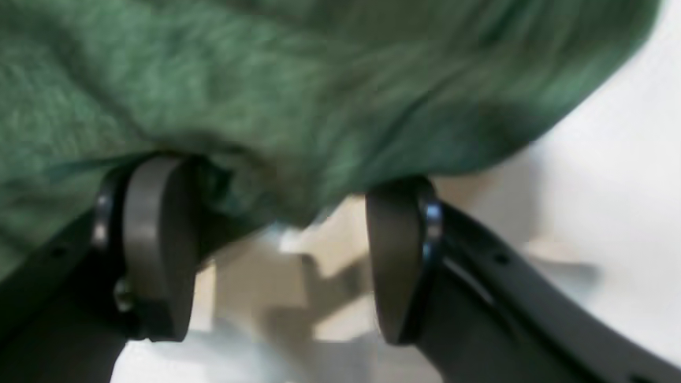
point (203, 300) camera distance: 151 mm
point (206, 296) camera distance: 150 mm
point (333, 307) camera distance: 150 mm
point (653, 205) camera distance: 140 mm
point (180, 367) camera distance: 157 mm
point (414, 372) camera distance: 154 mm
